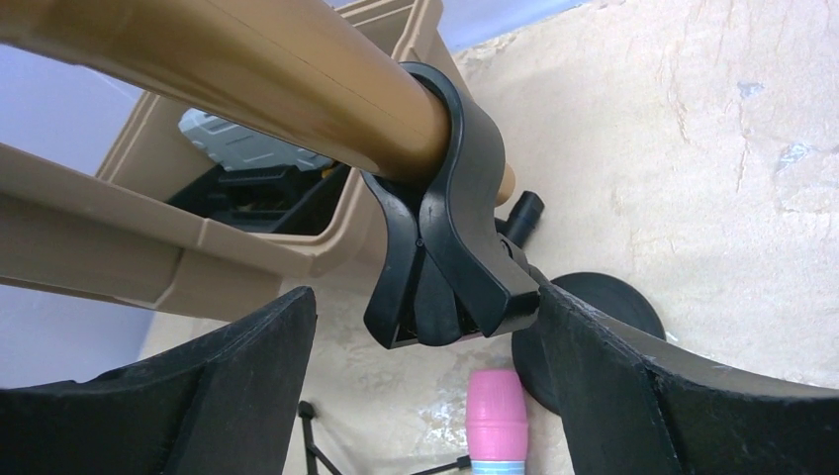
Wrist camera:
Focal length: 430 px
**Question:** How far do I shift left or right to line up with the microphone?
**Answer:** 5.0cm to the right

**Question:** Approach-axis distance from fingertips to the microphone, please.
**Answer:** 3.5cm

